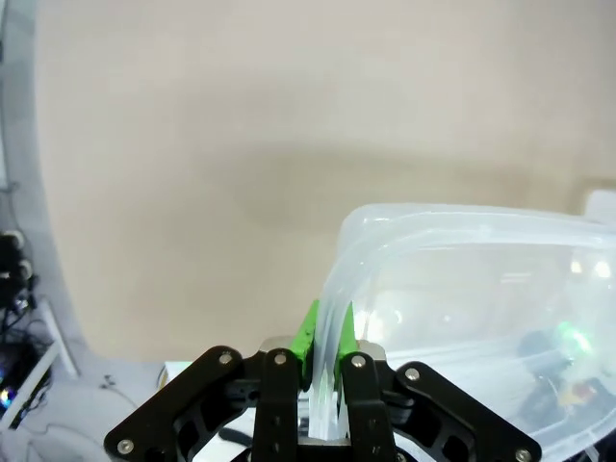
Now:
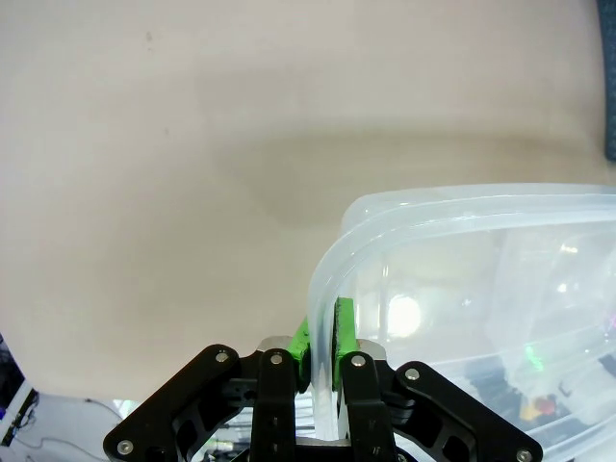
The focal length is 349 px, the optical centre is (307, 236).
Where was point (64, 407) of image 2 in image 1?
[77, 392]
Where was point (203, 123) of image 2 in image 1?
[372, 66]
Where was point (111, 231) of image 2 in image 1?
[255, 160]
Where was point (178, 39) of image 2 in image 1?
out of view
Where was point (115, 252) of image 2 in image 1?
[255, 184]
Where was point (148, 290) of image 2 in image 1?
[283, 228]
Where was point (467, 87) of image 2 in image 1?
[566, 76]
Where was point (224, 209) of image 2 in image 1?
[380, 149]
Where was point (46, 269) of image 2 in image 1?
[157, 200]
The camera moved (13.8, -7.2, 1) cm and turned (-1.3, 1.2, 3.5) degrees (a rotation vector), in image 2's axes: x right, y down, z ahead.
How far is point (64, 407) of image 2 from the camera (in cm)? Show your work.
In image 1: (77, 392)
Lens distortion: too large to triangulate
Estimated depth ≈ 149.1 cm
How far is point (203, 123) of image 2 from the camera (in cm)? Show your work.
In image 1: (372, 66)
Lens distortion: too large to triangulate
Estimated depth ≈ 29.2 cm
